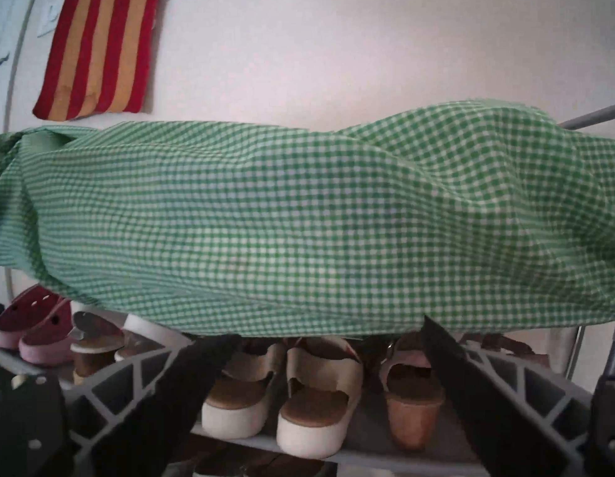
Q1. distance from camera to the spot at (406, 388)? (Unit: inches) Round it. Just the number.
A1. 11

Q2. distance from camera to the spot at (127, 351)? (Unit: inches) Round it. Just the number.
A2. 13

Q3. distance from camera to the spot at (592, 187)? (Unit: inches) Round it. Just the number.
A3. 6

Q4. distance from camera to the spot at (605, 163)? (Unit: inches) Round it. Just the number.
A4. 6

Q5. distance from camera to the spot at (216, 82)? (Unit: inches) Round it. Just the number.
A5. 22

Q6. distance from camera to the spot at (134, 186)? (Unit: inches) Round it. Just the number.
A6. 9

